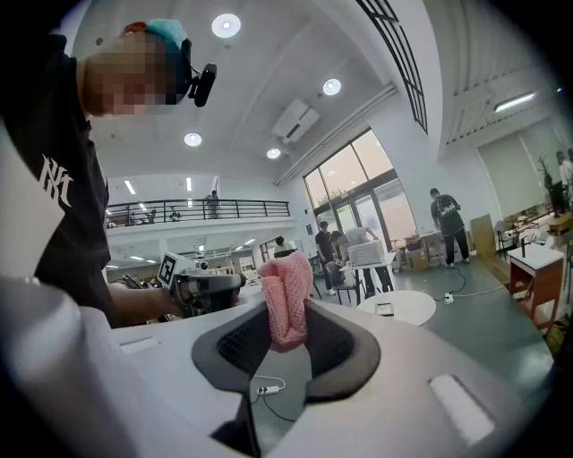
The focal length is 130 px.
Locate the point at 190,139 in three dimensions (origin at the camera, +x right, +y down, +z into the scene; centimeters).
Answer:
(-285.6, -275.8, 299.4)

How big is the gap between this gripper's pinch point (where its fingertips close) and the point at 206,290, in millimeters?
173

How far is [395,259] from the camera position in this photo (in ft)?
8.901

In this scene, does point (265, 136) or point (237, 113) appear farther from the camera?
point (265, 136)

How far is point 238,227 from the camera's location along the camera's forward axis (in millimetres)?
4747

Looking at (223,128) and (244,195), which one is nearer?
(223,128)

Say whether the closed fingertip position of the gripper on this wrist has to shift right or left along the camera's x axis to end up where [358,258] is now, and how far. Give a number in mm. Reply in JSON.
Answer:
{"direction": "right", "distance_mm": 956}

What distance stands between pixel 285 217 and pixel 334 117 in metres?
4.486

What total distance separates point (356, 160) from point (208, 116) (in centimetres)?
545.7

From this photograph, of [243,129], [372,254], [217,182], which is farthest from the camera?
[217,182]

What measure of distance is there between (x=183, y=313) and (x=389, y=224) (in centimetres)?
483.7

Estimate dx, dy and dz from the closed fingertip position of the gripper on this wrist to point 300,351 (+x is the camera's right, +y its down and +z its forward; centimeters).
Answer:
(15.7, 132.1, 114.0)

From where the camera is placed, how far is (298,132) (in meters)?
4.234

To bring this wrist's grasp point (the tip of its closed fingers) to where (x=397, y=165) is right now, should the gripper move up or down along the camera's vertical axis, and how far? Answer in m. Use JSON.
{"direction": "up", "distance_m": 2.014}

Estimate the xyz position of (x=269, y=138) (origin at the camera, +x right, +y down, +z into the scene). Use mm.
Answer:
(-768, -3985, 4991)

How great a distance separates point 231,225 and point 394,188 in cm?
552.6

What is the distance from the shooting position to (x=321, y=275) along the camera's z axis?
4.608 m

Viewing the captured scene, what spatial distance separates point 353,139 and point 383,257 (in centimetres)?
476.0

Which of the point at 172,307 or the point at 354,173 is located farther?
the point at 354,173

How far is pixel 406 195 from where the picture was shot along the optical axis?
9.806ft

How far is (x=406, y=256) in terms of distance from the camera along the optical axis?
258.3 cm

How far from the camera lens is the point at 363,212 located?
4256mm

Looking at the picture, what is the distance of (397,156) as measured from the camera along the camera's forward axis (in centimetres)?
296.6

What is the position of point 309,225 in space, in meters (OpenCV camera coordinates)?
(0.968, -0.290, 5.863)

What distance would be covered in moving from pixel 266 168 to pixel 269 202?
1.877 metres

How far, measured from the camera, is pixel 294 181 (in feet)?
21.326

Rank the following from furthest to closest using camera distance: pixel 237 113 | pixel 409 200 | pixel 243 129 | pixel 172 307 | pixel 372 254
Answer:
pixel 243 129 > pixel 237 113 > pixel 409 200 > pixel 372 254 > pixel 172 307
